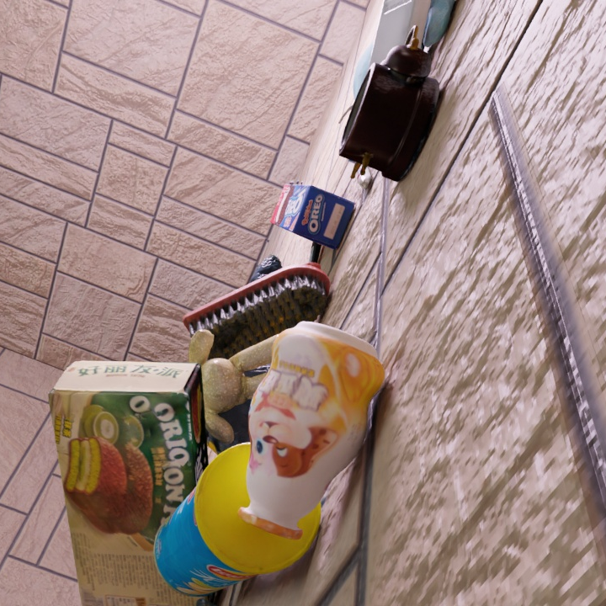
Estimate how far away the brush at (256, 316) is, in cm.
75.9
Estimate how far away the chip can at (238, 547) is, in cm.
51.4
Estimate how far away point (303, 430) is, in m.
0.375
